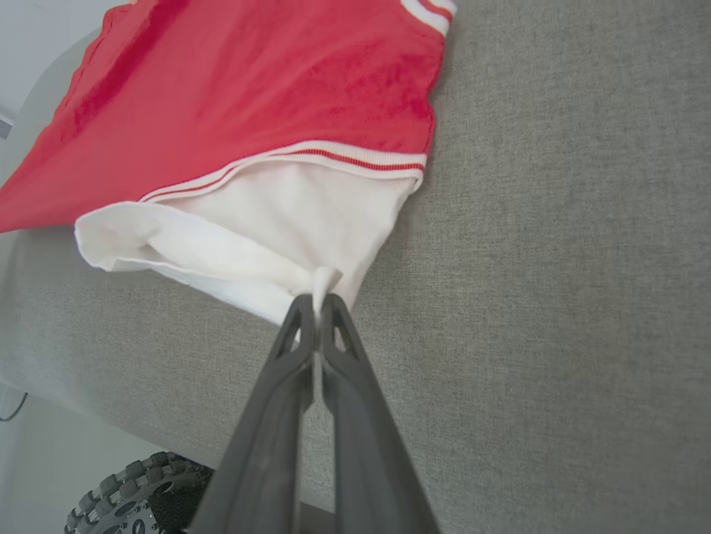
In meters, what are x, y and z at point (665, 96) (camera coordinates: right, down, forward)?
(0.113, -0.062, 0.135)

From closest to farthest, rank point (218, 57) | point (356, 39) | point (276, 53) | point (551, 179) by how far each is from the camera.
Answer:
1. point (551, 179)
2. point (356, 39)
3. point (276, 53)
4. point (218, 57)

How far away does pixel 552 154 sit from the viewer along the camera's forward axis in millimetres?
146

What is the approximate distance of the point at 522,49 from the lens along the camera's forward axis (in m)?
0.161

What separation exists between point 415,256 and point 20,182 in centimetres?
37.6

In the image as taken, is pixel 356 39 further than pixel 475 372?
Yes

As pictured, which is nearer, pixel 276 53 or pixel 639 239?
pixel 639 239

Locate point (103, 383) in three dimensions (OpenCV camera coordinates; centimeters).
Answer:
(-17.6, 8.1, 23.9)

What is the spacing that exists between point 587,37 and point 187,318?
0.781 feet

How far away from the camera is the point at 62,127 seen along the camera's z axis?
0.304 m

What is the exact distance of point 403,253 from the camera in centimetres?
16.2

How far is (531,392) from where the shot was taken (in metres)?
0.134

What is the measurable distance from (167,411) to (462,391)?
6.85 inches

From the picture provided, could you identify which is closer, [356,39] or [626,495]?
[626,495]

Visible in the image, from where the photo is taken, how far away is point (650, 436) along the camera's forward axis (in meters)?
0.117

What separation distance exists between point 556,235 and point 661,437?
0.072 metres

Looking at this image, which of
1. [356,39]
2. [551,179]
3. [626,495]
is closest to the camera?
[626,495]

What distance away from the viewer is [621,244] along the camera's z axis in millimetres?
130

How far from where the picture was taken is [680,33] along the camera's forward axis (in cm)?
13.8

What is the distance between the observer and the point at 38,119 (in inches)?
16.58

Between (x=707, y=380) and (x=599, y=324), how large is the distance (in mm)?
32

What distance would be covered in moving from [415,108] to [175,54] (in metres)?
0.211

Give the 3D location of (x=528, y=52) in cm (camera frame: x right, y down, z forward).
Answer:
(7.5, -9.3, 16.0)
